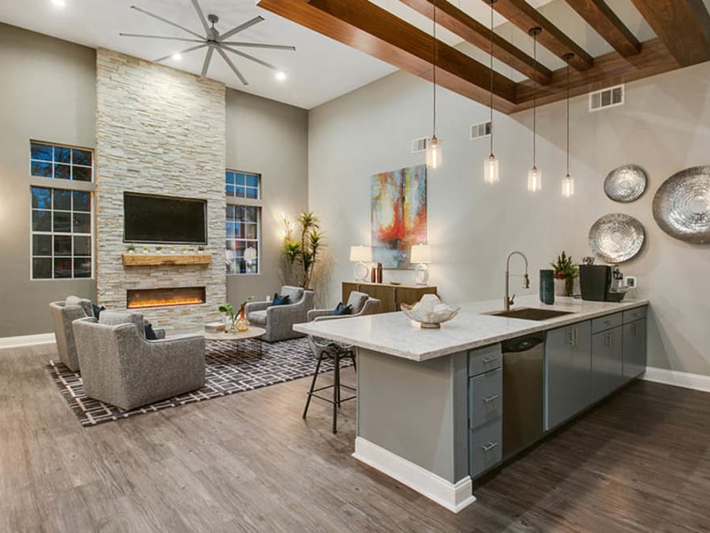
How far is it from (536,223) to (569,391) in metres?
2.78

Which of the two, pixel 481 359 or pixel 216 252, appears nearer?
pixel 481 359

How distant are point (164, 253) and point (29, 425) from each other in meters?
4.32

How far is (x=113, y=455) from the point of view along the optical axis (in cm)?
281

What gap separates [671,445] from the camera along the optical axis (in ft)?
9.35

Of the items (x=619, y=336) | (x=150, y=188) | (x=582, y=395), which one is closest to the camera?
(x=582, y=395)

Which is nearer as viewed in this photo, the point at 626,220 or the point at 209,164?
the point at 626,220

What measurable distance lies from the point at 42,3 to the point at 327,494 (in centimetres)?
701

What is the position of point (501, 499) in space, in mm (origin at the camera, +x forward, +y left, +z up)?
(2256, -820, -1295)

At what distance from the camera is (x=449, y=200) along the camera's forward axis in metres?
6.33

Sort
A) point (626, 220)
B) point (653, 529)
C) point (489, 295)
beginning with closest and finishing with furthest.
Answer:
point (653, 529) < point (626, 220) < point (489, 295)

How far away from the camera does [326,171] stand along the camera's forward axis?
28.8 feet

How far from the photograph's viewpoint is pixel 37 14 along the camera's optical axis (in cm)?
574

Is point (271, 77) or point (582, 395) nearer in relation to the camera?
point (582, 395)

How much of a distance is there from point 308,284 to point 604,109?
20.7 ft

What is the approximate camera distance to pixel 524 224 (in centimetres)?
541

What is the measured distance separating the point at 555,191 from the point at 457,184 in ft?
4.92

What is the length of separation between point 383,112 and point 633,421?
611cm

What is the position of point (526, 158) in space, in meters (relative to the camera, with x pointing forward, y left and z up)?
(5.37, -2.28, 1.43)

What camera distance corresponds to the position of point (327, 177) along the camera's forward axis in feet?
28.7

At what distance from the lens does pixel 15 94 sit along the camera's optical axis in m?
6.10

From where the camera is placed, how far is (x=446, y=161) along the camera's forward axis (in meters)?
6.37

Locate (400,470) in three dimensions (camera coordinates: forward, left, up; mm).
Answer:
(2424, -274, -1217)
